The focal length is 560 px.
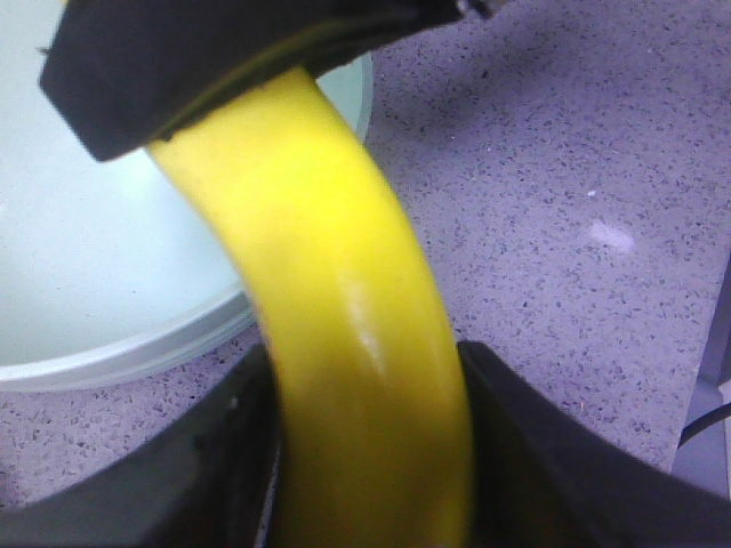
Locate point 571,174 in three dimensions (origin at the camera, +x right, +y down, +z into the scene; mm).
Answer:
(104, -39, 286)

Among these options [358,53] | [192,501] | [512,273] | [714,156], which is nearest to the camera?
[192,501]

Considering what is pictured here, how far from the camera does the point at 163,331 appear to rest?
0.141 metres

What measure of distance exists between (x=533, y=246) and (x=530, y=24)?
0.152 meters

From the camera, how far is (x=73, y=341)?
213 mm

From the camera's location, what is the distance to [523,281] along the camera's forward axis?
0.842 feet

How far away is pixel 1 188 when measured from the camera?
0.240 m

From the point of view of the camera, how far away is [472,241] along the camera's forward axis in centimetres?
26.6

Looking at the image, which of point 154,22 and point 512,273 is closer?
point 154,22

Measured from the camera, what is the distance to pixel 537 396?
0.299 feet

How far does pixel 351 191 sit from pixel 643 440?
7.37 inches

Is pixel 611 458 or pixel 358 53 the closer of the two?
pixel 611 458

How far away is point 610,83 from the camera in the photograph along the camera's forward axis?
1.037 ft

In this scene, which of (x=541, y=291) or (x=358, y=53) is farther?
(x=541, y=291)

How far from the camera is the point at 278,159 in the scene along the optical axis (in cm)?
10.2

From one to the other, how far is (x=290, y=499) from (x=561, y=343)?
173mm

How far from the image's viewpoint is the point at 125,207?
0.845 feet

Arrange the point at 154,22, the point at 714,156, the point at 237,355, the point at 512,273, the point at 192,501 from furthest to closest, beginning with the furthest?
the point at 714,156, the point at 512,273, the point at 237,355, the point at 154,22, the point at 192,501

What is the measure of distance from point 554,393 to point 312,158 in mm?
174

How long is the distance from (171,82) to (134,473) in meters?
0.056

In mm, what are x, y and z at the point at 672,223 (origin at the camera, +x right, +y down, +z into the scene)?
(147, -14, 273)

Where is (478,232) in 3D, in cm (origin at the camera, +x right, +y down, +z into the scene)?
(5.3, -0.9, 26.8)

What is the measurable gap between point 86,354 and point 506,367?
94 millimetres
